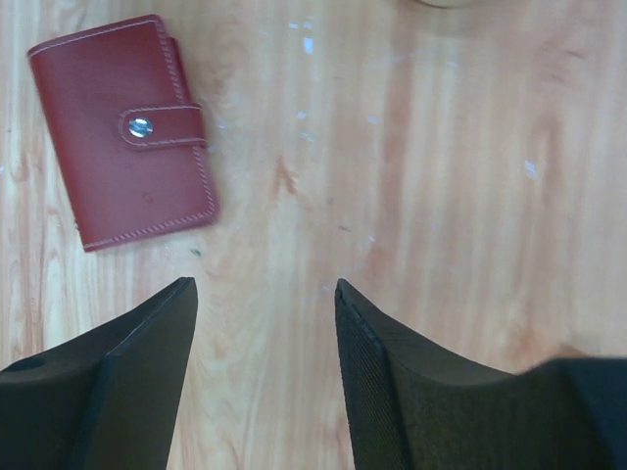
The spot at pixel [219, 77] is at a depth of 22.9 cm.
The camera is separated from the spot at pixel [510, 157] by 26.2 cm.
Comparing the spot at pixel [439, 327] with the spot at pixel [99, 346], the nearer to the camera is the spot at pixel [99, 346].
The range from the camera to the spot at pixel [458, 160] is 25.7 cm.
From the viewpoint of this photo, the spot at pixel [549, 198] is 27.0 cm away.
